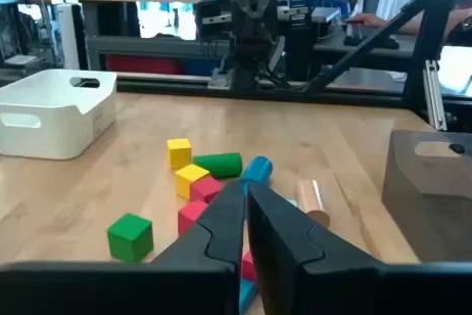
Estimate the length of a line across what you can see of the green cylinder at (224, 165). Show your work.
Physical size: about 5.8 cm
Endpoints: (196, 165), (241, 165)
Size in pixels = 241 - 196 = 45 px
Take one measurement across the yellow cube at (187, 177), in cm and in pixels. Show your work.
Physical size: about 4.0 cm
Endpoints: (177, 192), (198, 165)
Size in pixels = sqrt((198 - 177)^2 + (192 - 165)^2) = 34 px
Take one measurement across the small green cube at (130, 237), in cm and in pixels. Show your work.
Physical size: about 4.0 cm
Endpoints: (107, 237), (152, 237)
Size in pixels = 152 - 107 = 45 px
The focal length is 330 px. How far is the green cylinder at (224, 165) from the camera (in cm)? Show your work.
Distance = focal length * physical size / size in pixels = 330 * 5.8 / 45 = 42.5 cm
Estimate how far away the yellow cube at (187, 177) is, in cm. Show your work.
Distance = focal length * physical size / size in pixels = 330 * 4.0 / 34 = 38.8 cm
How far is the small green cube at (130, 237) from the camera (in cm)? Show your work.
Distance = focal length * physical size / size in pixels = 330 * 4.0 / 45 = 29.3 cm
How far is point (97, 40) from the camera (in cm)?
254.7
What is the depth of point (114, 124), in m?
0.589
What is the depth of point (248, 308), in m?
0.258
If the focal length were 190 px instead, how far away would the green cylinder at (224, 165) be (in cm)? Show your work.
Distance = focal length * physical size / size in pixels = 190 * 5.8 / 45 = 24.5 cm
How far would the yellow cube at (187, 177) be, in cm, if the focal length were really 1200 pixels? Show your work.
Distance = focal length * physical size / size in pixels = 1200 * 4.0 / 34 = 141.2 cm
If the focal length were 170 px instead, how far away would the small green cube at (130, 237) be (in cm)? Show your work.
Distance = focal length * physical size / size in pixels = 170 * 4.0 / 45 = 15.1 cm
